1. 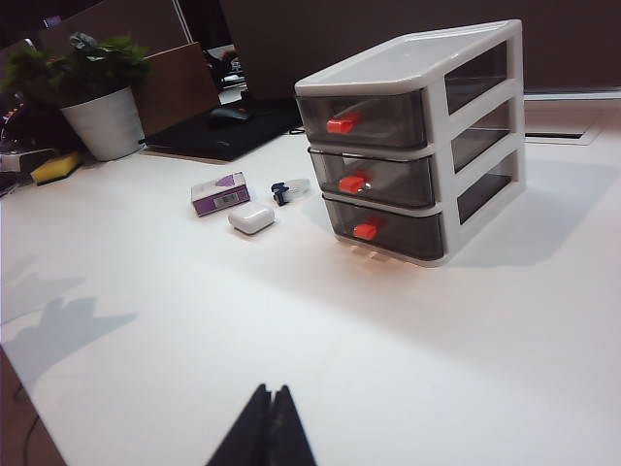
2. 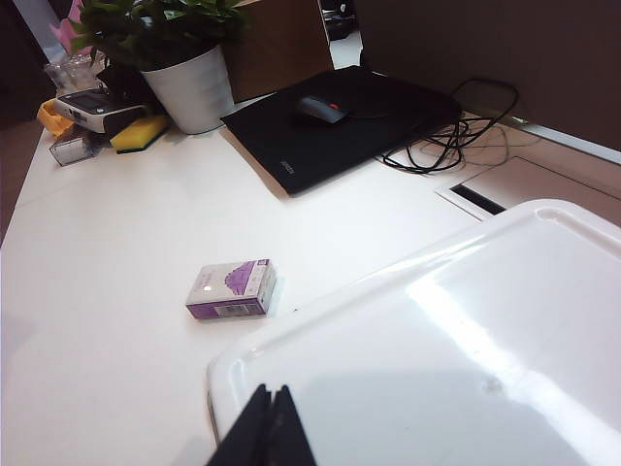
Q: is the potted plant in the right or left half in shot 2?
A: left
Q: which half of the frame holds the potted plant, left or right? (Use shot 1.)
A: left
